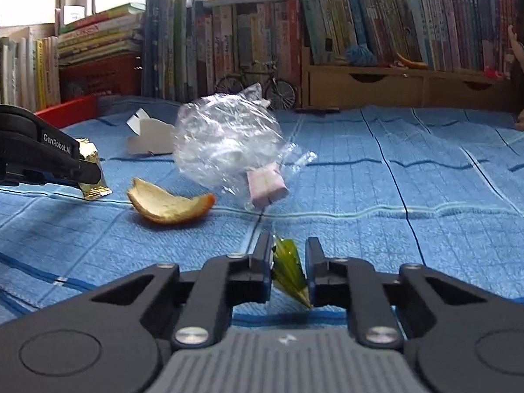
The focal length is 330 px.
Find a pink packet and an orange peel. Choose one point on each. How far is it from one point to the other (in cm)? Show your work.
Pink packet: at (267, 184), depth ≈ 23.8 cm
Orange peel: at (168, 206), depth ≈ 23.7 cm
Offset across the image ≈ 7.8 cm
Depth offset = 23.8 - 23.7 = 0.1 cm
Straight-line distance = sqrt(offset across the image^2 + depth offset^2) = sqrt(7.8^2 + 0.1^2) = 7.8 cm
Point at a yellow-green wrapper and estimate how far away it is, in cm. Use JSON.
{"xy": [288, 270], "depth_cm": 12.1}
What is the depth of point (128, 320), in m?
0.057
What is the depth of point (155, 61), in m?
0.665
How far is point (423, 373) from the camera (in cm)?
4.4
